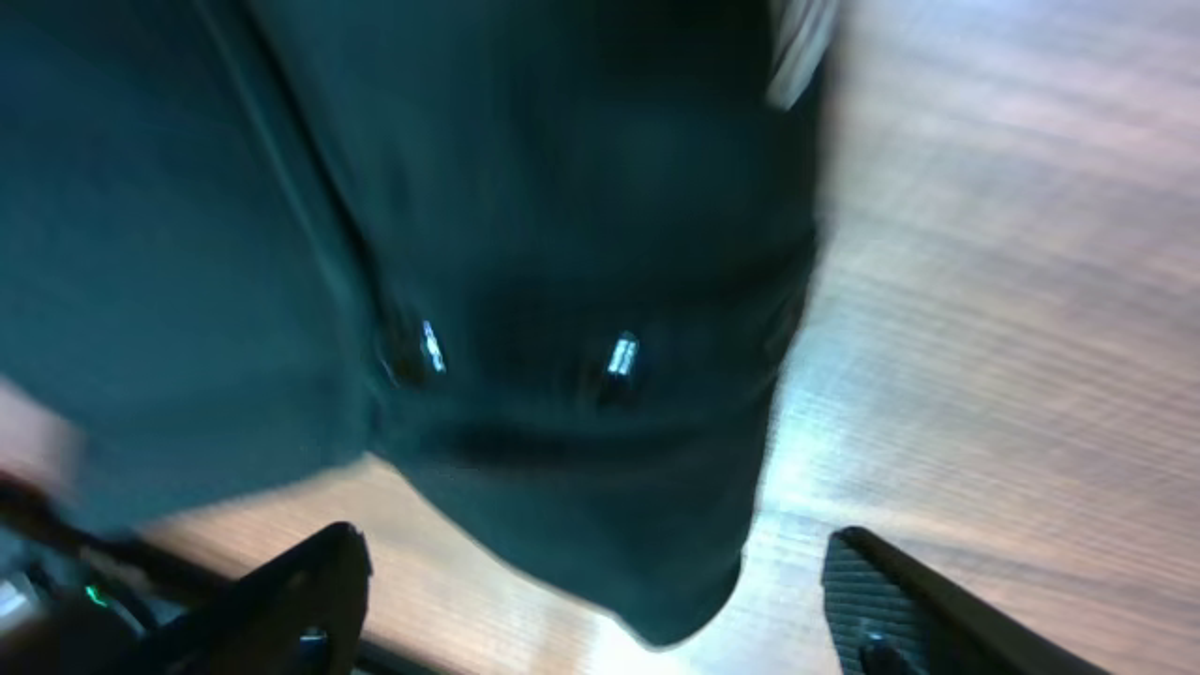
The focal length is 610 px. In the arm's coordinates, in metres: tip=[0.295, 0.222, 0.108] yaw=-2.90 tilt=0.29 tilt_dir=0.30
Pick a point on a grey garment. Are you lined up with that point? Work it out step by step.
Grey garment: pixel (327, 180)
Going straight down, the gripper lands at: (701, 297)
Error right in the image ≈ -0.093 m
Error up in the image ≈ 0.040 m
Image right, in the arm's axes = (cos(yaw), sin(yaw)) = (cos(-2.90), sin(-2.90)) = (-0.971, -0.239)
Image up, in the arm's axes = (-sin(yaw), cos(yaw)) = (0.239, -0.971)
Move = error right × image right + error up × image up = -0.093 × (-0.971, -0.239) + 0.040 × (0.239, -0.971) = (0.100, -0.017) m
Goal = tip + move = (0.295, 0.222) + (0.100, -0.017) = (0.395, 0.205) m
Distance to move = √(0.100² + (-0.017)²) = 0.101 m
Lined up (within 0.02 m)? 0.101 ≥ 0.02, so no
